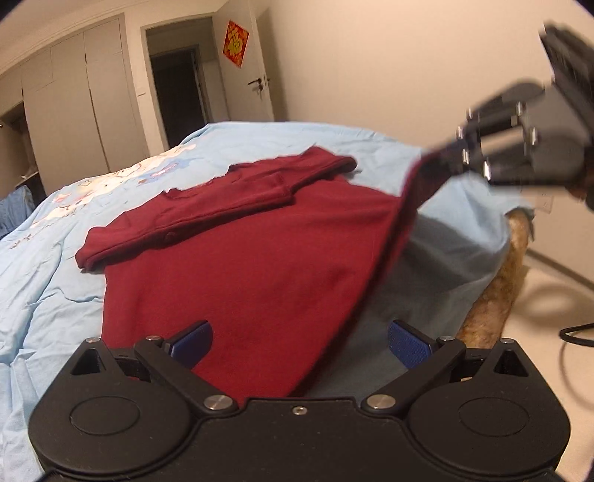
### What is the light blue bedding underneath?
The light blue bedding is under a dark red garment.

### How far back from the lens is the dark open doorway @ (178, 96)?
Approximately 143.1 inches

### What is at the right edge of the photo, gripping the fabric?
It is a black and grey robotic gripper on another arm.

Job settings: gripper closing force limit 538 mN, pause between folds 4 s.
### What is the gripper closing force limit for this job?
538 mN

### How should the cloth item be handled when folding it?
Pinch an edge gently and fold slowly.

